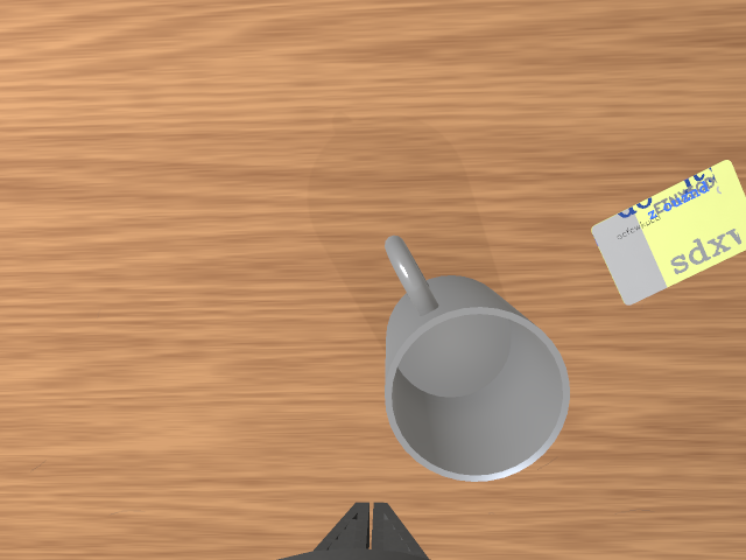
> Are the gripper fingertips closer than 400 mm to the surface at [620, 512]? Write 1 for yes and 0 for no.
1
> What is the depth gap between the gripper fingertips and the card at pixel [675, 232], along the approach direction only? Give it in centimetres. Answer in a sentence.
Only counting the approach direction, the card at pixel [675, 232] is forward of the fingertip plane by 17.5 cm.
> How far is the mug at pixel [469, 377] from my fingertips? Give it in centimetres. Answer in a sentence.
The straight-line distance between the gripper tips and the mug at pixel [469, 377] is 18.5 cm.
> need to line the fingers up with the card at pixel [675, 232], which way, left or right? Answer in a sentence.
To grasp the card at pixel [675, 232], the jaws have to slide right.
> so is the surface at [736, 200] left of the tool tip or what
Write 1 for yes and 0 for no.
0
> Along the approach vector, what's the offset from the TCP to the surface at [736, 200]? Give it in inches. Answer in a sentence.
For the fingertips to be even with the surface at [736, 200], the arm must advance 6.9 in.
